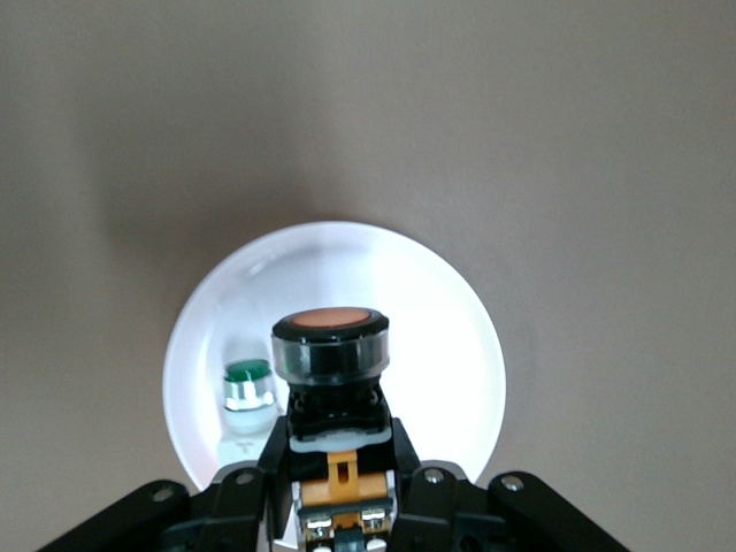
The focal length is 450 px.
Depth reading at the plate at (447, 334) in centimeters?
Looks like 25.0 cm.

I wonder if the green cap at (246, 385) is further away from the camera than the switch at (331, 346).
Yes.

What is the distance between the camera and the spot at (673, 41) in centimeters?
Estimated at 24.7 cm.

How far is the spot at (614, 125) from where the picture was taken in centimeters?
That's 25.0 cm.

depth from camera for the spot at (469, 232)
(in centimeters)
Close to 25.3 cm.

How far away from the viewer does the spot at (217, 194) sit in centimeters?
Maybe 24.5 cm.

